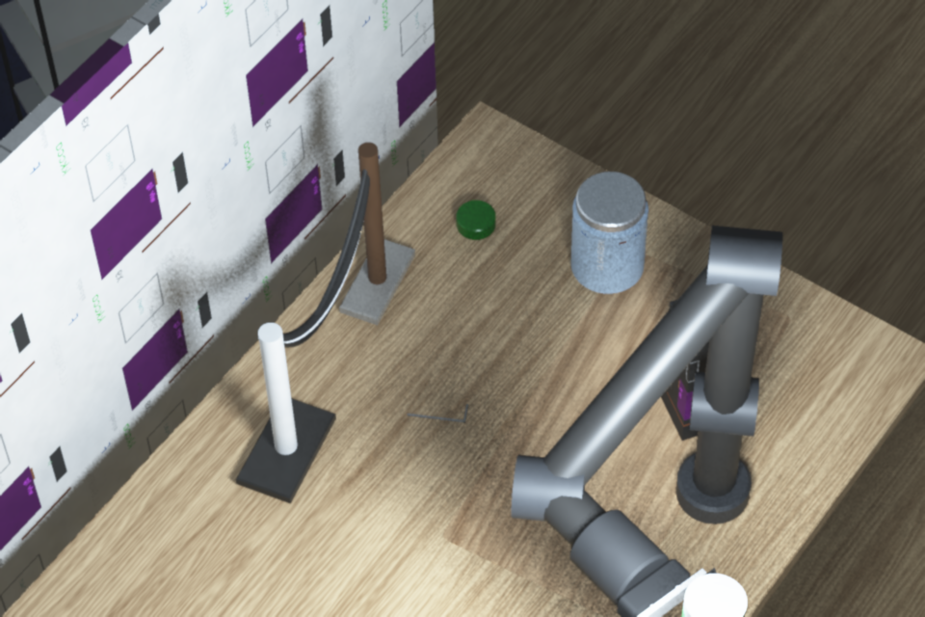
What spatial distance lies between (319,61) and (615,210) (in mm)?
395

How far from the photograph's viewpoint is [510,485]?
9.288 feet

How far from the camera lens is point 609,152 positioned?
3939 millimetres

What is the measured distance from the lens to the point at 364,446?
2865mm

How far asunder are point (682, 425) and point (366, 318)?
41.0cm

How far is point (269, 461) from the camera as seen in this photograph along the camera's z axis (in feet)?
9.31

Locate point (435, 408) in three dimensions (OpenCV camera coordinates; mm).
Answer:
(-33, 118, 2894)

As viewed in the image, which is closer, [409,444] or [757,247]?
[757,247]

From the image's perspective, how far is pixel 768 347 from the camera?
9.633ft

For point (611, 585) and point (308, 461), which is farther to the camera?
point (308, 461)

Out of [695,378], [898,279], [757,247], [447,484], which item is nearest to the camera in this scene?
[757,247]

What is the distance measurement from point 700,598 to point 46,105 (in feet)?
2.70

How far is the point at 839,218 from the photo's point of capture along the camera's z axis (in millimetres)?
3856

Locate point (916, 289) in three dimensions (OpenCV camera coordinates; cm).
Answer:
(70.2, -2.9, 377.4)

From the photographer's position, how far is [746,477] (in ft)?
9.16

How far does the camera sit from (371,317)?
9.692 ft

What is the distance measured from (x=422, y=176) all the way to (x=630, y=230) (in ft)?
1.09

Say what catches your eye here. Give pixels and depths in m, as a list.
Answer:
- cylinder [476,220]: 3.028 m
